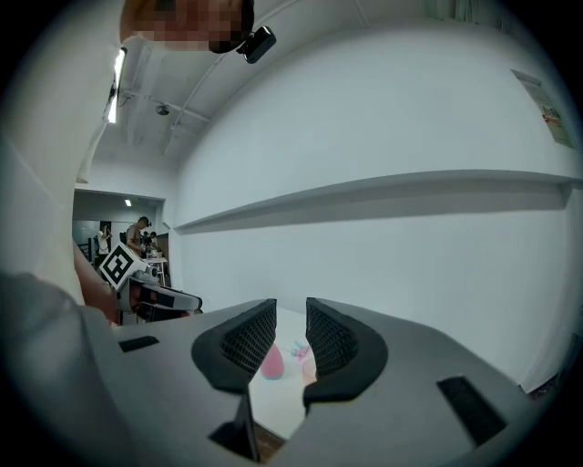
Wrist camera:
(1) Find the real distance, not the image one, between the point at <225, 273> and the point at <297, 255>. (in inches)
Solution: 36.8
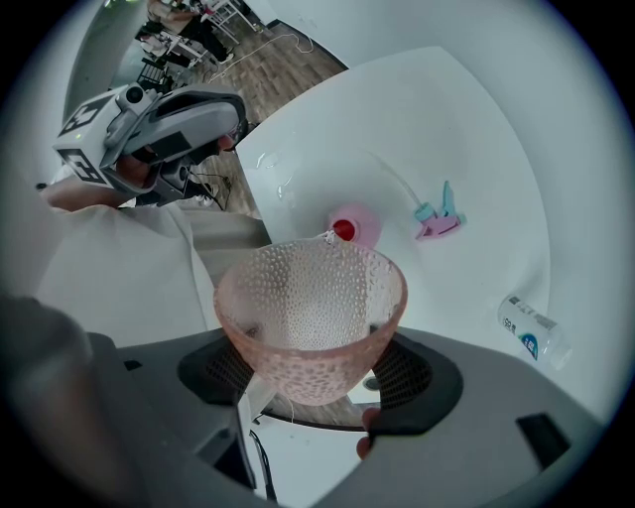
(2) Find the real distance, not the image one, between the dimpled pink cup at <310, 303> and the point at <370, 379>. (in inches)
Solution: 15.2
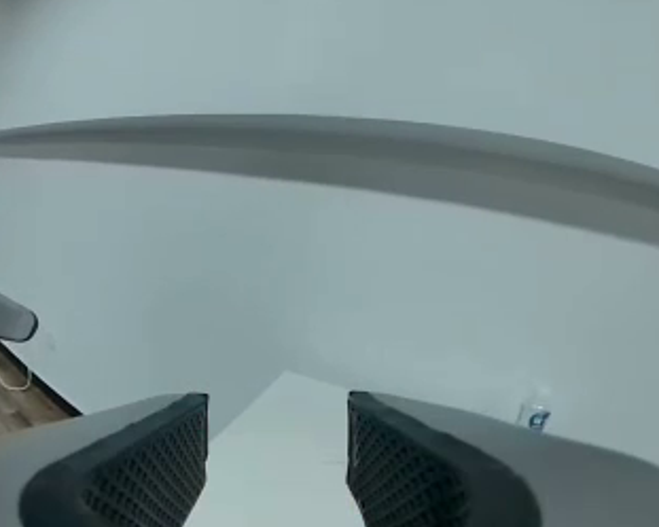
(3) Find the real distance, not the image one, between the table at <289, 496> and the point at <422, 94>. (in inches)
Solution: 34.4
